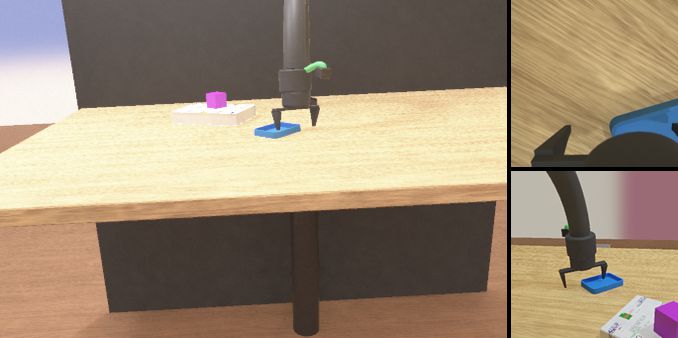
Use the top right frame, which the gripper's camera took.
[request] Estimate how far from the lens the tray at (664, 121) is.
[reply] Somewhere near 126 mm.
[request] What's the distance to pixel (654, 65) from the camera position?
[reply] Around 121 mm.
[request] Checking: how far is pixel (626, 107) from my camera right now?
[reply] It's 127 mm away.
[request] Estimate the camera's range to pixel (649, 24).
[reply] Roughly 116 mm.
